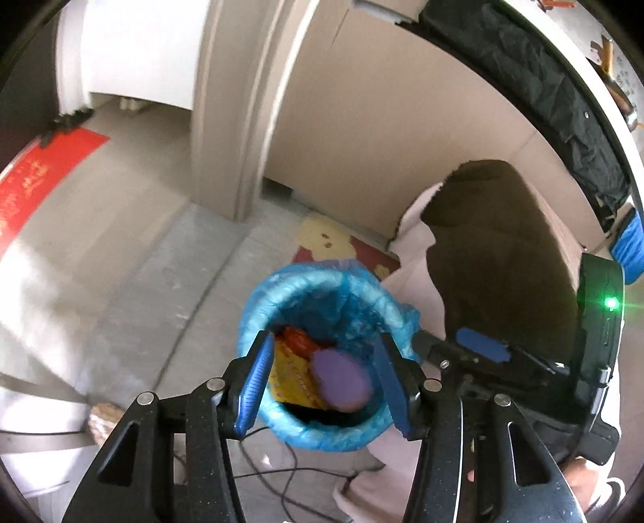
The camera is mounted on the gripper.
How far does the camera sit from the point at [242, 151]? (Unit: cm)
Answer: Maybe 46 cm.
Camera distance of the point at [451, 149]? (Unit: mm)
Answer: It's about 431 mm away.
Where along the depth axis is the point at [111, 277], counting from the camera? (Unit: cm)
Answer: That's 46 cm.
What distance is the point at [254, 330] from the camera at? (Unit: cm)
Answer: The camera is 26 cm from the point at [254, 330].
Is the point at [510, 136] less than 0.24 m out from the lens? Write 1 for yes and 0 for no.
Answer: 0
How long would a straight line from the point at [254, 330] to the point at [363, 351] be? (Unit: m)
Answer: Around 0.18 m.
